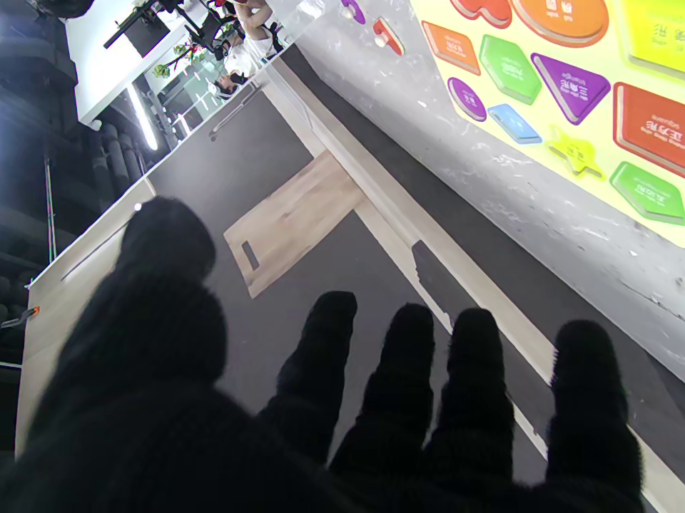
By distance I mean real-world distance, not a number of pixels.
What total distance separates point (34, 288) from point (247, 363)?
0.87 meters

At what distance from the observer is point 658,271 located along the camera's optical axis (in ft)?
0.93

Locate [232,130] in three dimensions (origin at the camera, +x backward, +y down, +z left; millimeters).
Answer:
(-1070, -352, 304)

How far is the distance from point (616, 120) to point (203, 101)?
13.183ft

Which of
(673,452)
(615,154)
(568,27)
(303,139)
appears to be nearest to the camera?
(568,27)

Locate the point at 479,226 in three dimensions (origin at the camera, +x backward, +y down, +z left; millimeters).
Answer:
(-601, -46, -210)

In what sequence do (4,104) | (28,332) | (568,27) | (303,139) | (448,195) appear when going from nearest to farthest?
(568,27)
(448,195)
(303,139)
(28,332)
(4,104)

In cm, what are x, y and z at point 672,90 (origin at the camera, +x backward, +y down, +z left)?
(-16.9, -7.2, -14.3)

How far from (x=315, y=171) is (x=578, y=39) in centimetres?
68.1

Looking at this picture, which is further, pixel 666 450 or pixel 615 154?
pixel 666 450

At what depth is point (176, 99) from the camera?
3.86 m

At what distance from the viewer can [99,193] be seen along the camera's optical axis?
10.574 feet

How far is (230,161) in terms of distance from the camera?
1016 millimetres

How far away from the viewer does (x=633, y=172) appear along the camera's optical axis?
0.23 m

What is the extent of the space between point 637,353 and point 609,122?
34.5 cm

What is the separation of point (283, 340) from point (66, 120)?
358.0cm

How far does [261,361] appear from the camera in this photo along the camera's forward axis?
2.345 ft

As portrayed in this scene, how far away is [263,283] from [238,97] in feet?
2.11

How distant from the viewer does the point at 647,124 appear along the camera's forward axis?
19.3 centimetres

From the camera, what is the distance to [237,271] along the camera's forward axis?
0.84 metres

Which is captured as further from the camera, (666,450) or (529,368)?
(529,368)

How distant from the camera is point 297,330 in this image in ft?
2.31

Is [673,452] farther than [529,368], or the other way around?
[529,368]
